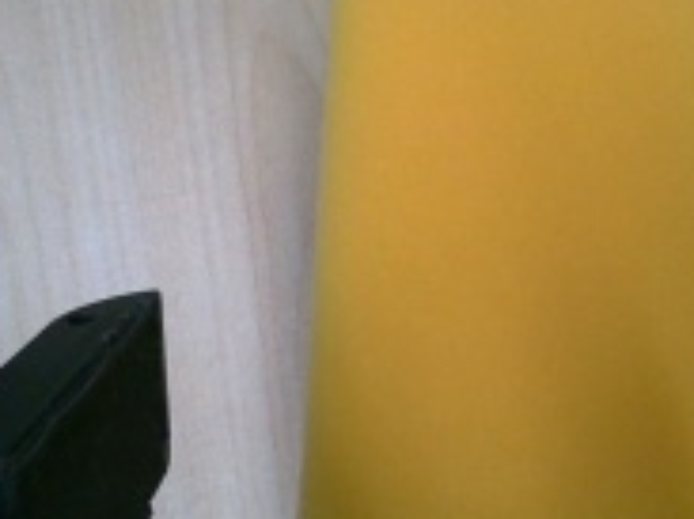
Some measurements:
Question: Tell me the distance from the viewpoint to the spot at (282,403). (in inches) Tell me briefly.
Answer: Looks like 6.3 inches.

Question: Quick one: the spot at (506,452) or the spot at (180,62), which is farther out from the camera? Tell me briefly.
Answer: The spot at (180,62), I'd say.

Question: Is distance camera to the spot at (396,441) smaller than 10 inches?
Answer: yes

